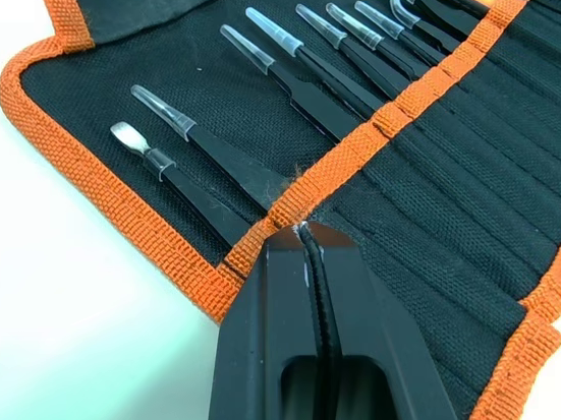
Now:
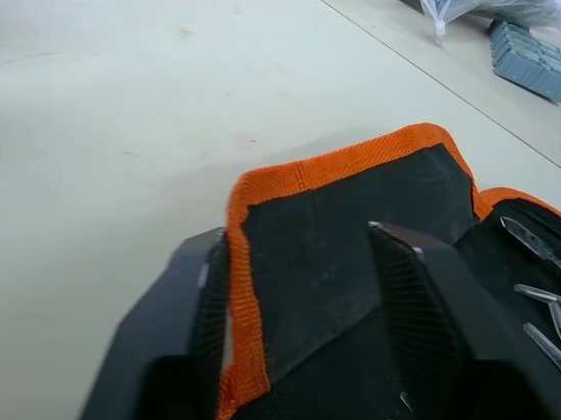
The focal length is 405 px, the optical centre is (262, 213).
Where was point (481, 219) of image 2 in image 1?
out of view
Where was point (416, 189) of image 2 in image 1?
out of view
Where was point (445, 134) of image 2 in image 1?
out of view
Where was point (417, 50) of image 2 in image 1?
out of view
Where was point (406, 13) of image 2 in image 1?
out of view
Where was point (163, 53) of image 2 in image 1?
out of view
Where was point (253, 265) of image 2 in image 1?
out of view
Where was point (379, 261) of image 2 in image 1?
on the gripper
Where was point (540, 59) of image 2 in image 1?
out of view
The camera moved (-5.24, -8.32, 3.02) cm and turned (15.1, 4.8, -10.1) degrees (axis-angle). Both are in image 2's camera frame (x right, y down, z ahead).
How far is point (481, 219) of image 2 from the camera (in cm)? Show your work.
In image 1: out of view, so can't triangulate
Depth by eye ≈ 16.0 cm
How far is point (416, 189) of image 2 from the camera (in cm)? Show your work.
In image 1: out of view, so can't triangulate
Depth by eye ≈ 14.3 cm
